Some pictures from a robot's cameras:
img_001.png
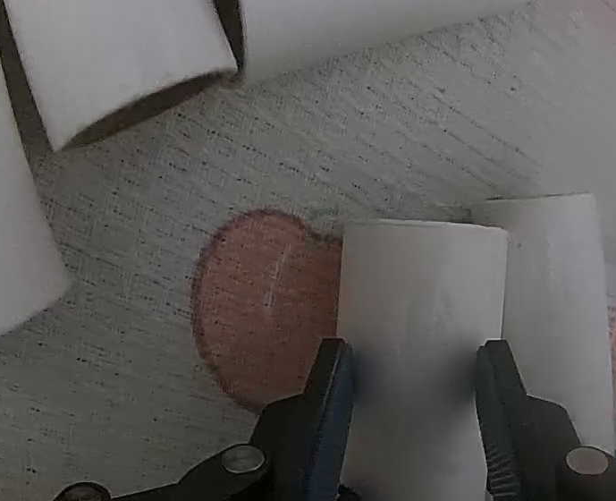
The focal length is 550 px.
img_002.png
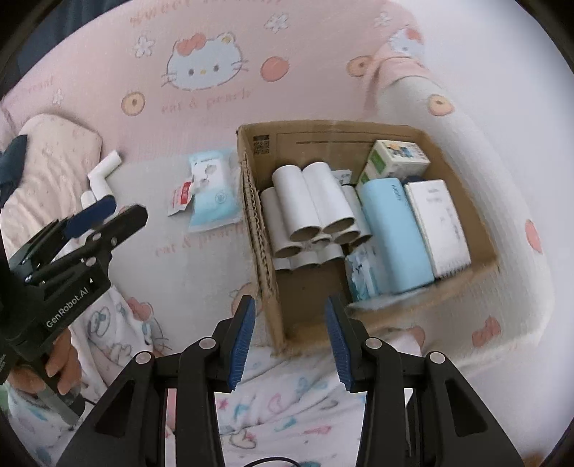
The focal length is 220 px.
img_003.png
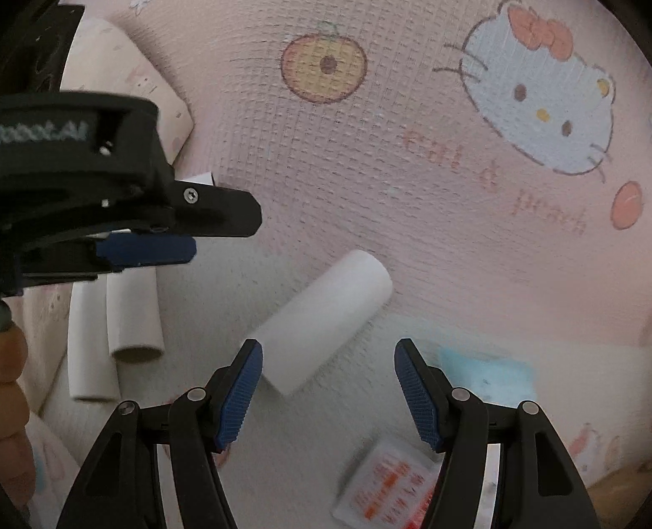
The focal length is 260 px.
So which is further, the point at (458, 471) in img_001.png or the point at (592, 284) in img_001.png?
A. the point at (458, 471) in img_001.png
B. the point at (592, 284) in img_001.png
B
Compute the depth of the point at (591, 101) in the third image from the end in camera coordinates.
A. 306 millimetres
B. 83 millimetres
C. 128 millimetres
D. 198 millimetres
D
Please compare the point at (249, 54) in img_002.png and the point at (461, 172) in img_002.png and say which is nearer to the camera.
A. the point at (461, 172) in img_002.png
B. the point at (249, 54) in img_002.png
A
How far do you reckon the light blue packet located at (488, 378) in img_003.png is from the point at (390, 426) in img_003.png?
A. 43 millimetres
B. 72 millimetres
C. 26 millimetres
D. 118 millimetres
B
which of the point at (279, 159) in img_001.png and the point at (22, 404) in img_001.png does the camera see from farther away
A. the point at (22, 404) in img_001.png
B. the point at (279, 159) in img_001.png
B
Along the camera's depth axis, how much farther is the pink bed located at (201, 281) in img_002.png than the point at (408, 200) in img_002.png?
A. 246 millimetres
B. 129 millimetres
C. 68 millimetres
C
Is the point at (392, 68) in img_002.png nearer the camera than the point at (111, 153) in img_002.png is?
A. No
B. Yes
B
